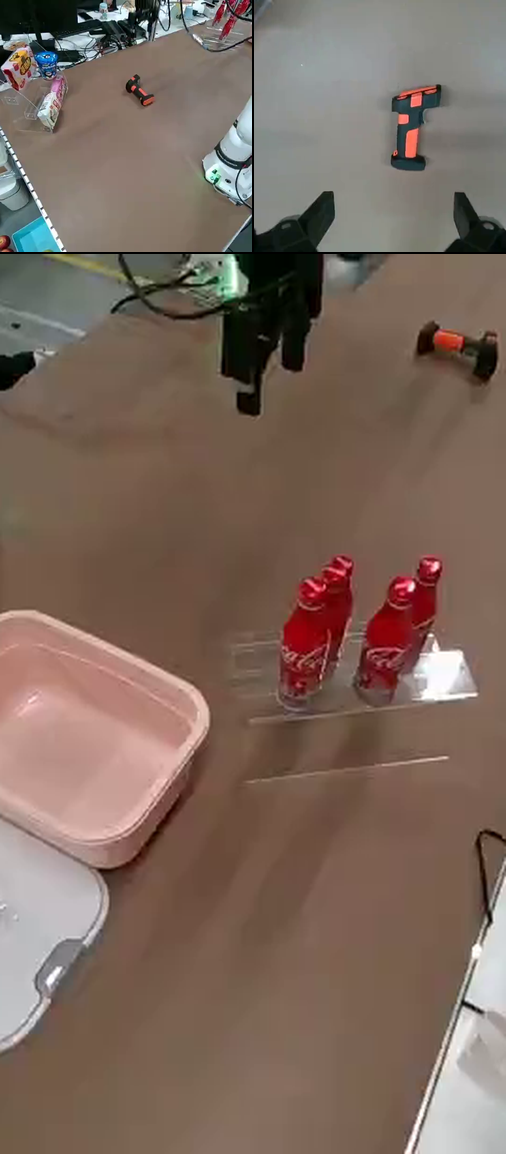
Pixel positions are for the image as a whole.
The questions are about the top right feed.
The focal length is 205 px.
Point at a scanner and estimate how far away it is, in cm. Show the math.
Location: (410, 126)
Edge pixels: (415, 170), (416, 88)
Span in pixels = √((416 − 415)² + (170 − 88)²) = 82 px
True span ≈ 18.3 cm
Depth = focal length × true span ÷ span in pixels = 205 × 18.3 ÷ 82 = 45.8 cm
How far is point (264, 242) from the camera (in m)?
0.094
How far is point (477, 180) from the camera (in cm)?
48.6
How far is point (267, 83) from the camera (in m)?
0.445
